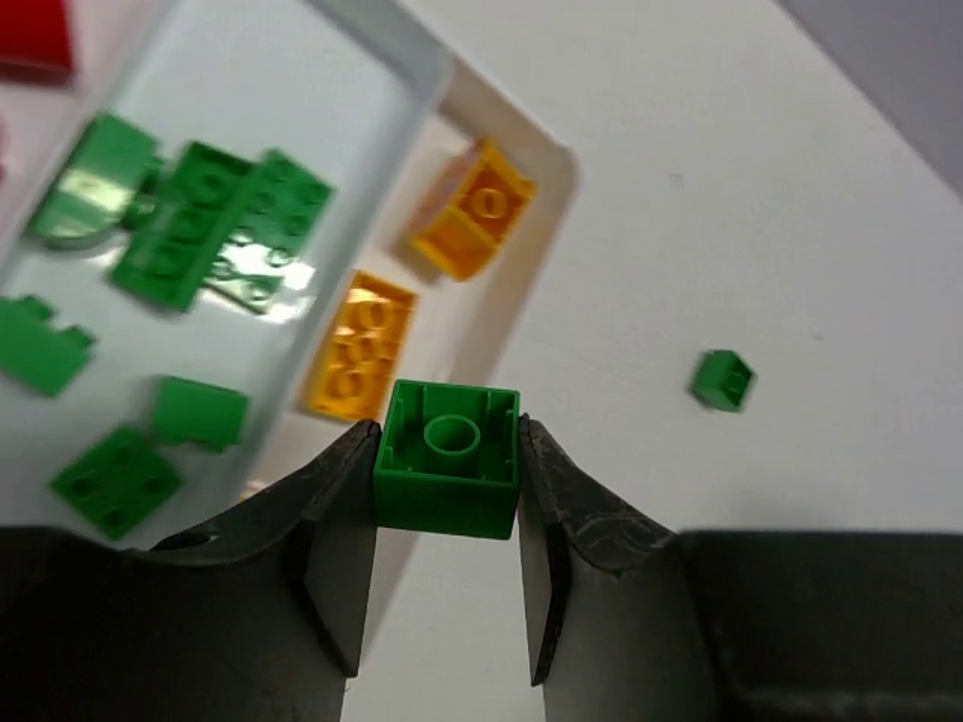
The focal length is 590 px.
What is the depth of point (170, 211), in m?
0.223
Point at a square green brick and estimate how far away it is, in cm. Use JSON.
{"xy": [446, 467], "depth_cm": 13.4}
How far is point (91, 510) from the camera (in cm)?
21.0
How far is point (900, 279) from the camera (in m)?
0.550
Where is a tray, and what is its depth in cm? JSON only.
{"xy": [333, 81], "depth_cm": 26.5}
